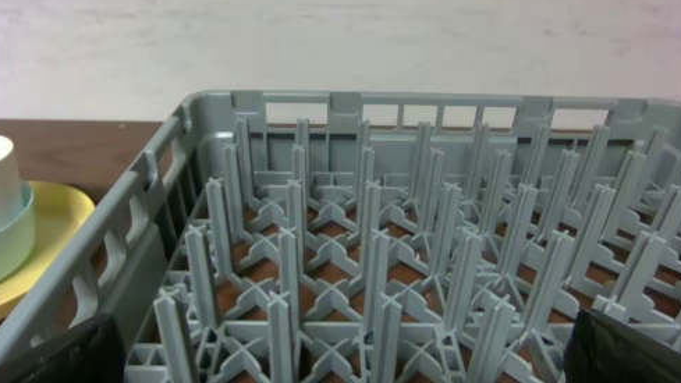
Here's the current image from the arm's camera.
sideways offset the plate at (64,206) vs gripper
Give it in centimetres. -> Left: 25.5 centimetres.
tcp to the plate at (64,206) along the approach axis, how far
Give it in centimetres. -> Approx. 29.8 centimetres.
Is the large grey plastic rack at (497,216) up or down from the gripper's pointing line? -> Down.
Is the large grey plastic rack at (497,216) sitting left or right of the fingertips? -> Right.
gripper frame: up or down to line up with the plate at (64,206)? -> Down.
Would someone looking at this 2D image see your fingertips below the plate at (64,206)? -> Yes.
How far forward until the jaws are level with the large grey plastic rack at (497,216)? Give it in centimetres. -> Approx. 27.3 centimetres.
